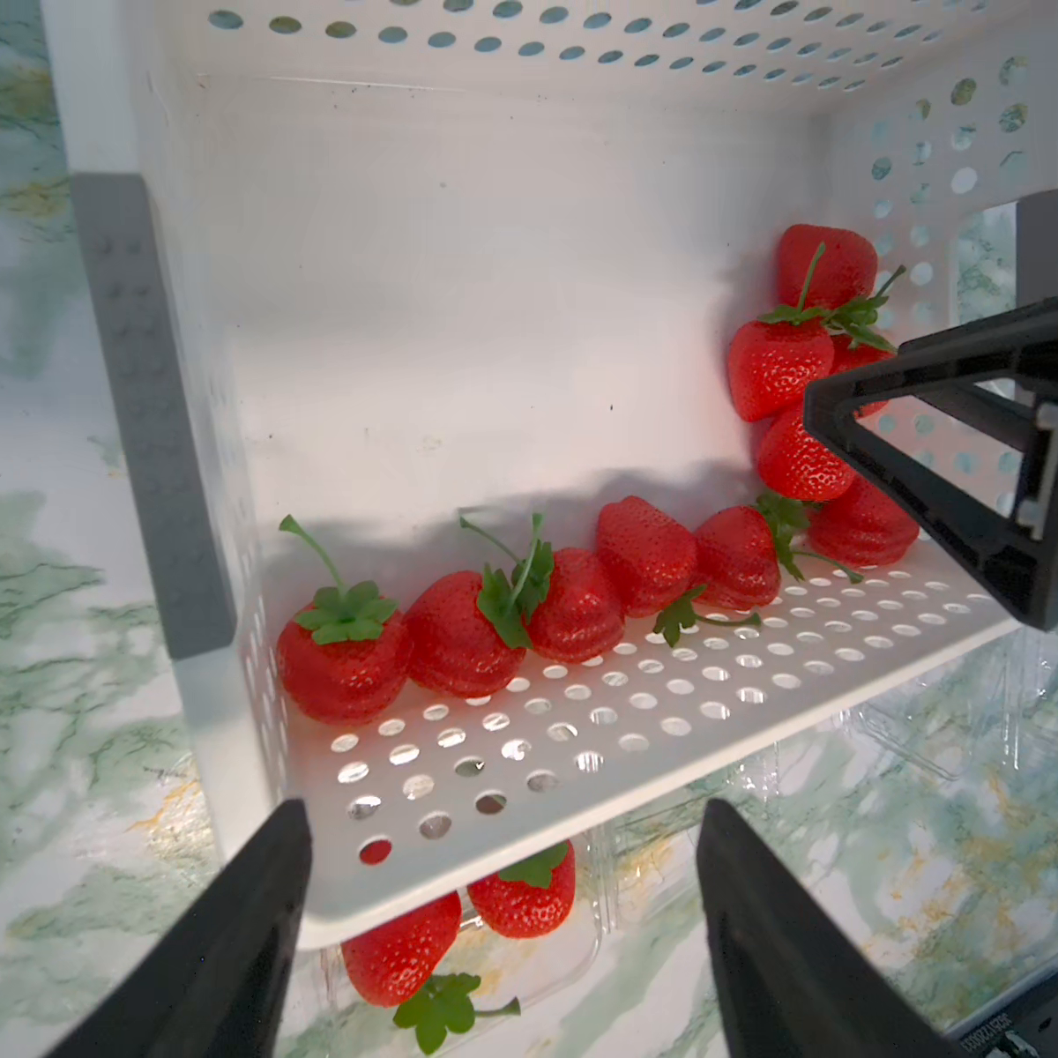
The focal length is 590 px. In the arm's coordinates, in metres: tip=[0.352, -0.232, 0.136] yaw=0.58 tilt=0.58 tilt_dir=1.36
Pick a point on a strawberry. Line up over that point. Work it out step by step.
Strawberry: pixel (344, 644)
Going straight down, the gripper lands at: (366, 664)
Error right in the picture ≈ -0.005 m
Error up in the picture ≈ 0.005 m
Picture right, in the arm's axes = (cos(yaw), sin(yaw)) = (cos(0.58), sin(0.58)) = (0.836, 0.548)
Picture up, in the arm's axes = (-sin(yaw), cos(yaw)) = (-0.548, 0.836)
Move = error right · picture right + error up · picture up = -0.005 · (0.836, 0.548) + 0.005 · (-0.548, 0.836) = (-0.007, 0.001) m
Goal = tip + move = (0.352, -0.232) + (-0.007, 0.001) = (0.345, -0.231) m
Distance to move = √((-0.007)² + 0.001²) = 0.007 m
Lined up before the move (within 0.02 m)? 0.007 < 0.02, so yes
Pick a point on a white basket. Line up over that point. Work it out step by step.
White basket: pixel (467, 240)
Going straight down, the gripper lands at: (366, 664)
Error right in the picture ≈ 0.045 m
Error up in the picture ≈ 0.127 m
Picture right, in the arm's axes = (cos(yaw), sin(yaw)) = (cos(0.58), sin(0.58)) = (0.836, 0.548)
Picture up, in the arm's axes = (-sin(yaw), cos(yaw)) = (-0.548, 0.836)
Move = error right · picture right + error up · picture up = 0.045 · (0.836, 0.548) + 0.127 · (-0.548, 0.836) = (-0.032, 0.131) m
Goal = tip + move = (0.352, -0.232) + (-0.032, 0.131) = (0.320, -0.101) m
Distance to move = √((-0.032)² + 0.131²) = 0.135 m
Lined up before the move (within 0.02 m)? 0.135 ≥ 0.02, so no
